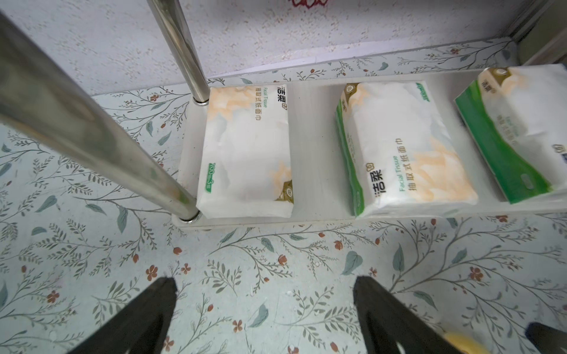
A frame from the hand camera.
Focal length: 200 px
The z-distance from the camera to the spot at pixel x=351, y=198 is 21.7 centimeters.
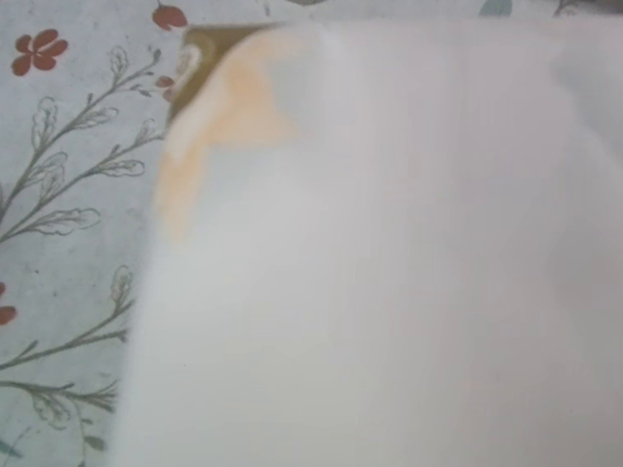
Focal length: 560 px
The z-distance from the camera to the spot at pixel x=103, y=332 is 16.2 centimeters.
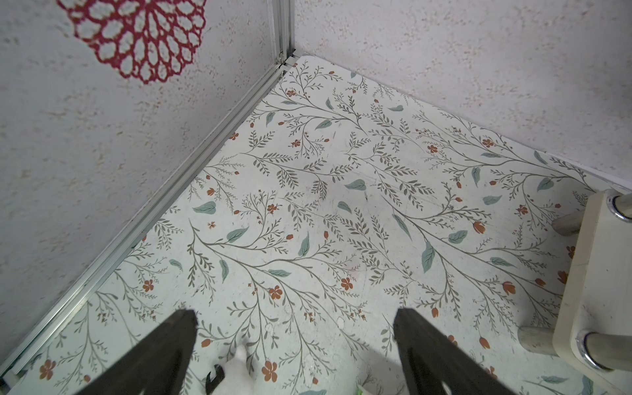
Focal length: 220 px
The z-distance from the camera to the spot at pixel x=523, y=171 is 33.7 centimeters.
